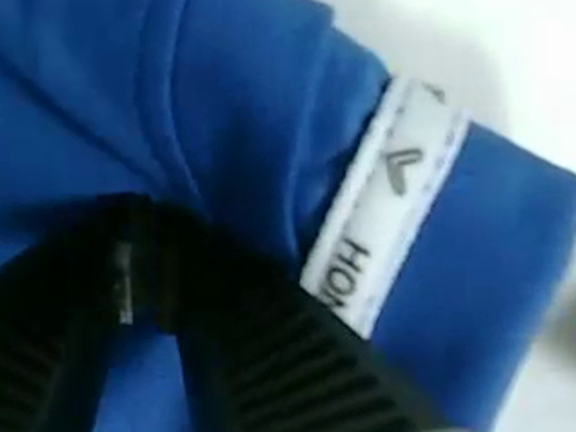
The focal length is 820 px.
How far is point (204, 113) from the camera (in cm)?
11.0
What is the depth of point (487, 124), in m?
0.116
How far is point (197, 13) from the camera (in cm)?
10.5
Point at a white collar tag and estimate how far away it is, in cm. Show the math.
Pixel: (375, 196)
Edge pixels: (342, 184), (422, 223)
Size in the image = √((422 - 342)² + (223 - 184)²) = 89 px
Real size ≈ 1.3 cm
Depth = focal length × real size / size in the image = 820 × 1.3 / 89 = 12.0 cm
